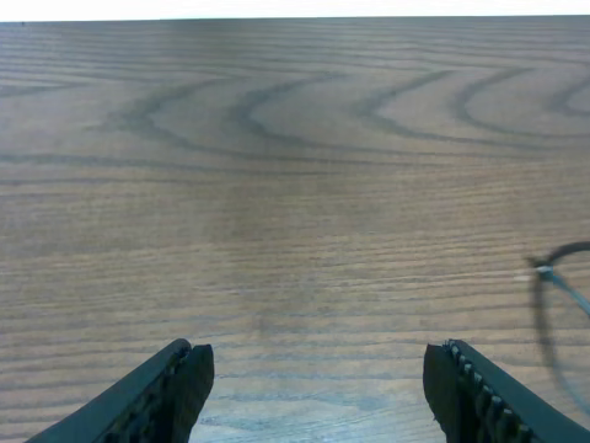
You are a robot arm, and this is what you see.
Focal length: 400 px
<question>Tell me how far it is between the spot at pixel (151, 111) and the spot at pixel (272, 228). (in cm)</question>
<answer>The distance from the spot at pixel (151, 111) to the spot at pixel (272, 228) is 14.4cm.</answer>
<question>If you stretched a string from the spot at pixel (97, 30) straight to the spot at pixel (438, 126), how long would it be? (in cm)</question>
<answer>The straight-line distance between the spot at pixel (97, 30) and the spot at pixel (438, 126) is 31.8cm.</answer>
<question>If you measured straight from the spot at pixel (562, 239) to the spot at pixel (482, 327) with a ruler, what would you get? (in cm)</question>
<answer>Between the spot at pixel (562, 239) and the spot at pixel (482, 327), the distance is 11.5cm.</answer>
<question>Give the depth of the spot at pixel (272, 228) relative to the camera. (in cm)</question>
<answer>The distance between the lens and the spot at pixel (272, 228) is 32.8cm.</answer>
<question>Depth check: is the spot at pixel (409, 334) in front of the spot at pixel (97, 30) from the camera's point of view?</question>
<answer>yes</answer>
